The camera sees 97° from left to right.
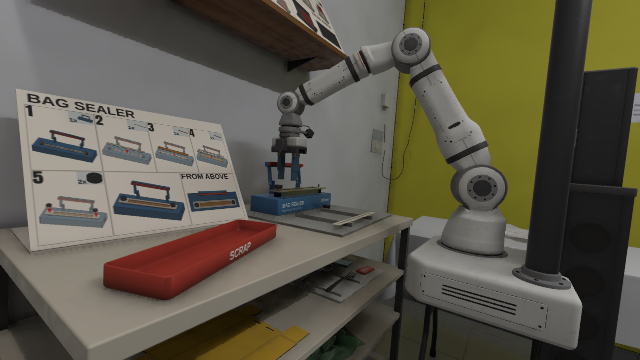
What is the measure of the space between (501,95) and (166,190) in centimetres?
202.9

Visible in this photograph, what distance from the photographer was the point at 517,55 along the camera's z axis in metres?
1.81

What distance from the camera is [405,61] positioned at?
74.3 cm

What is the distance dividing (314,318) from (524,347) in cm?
172.3

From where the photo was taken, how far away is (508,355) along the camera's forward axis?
1602 millimetres

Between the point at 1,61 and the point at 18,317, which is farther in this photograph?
the point at 18,317

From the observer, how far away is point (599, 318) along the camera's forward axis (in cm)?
55.4

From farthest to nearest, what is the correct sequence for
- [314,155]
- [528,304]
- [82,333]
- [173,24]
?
1. [314,155]
2. [173,24]
3. [528,304]
4. [82,333]

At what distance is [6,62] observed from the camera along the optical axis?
0.55 metres

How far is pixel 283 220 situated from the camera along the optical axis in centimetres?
78.9

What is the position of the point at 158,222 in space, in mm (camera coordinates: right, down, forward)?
(-337, 89, 597)

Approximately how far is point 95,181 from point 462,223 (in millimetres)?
795

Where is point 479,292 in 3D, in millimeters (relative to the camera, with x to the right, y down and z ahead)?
(303, 214, 544)

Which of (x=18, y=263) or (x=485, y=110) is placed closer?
(x=18, y=263)

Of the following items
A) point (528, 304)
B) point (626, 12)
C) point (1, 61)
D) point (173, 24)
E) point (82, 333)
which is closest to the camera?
point (82, 333)

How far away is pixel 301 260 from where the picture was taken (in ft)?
1.65

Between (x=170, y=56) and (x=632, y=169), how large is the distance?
2226 mm

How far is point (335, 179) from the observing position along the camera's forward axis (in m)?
1.59

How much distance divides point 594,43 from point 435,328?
1.81 meters

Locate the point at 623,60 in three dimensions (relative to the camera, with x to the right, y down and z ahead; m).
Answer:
(1.637, -0.644, 1.543)

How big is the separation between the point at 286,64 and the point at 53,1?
72.7 centimetres

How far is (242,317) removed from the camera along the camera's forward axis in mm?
646

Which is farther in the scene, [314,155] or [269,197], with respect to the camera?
[314,155]
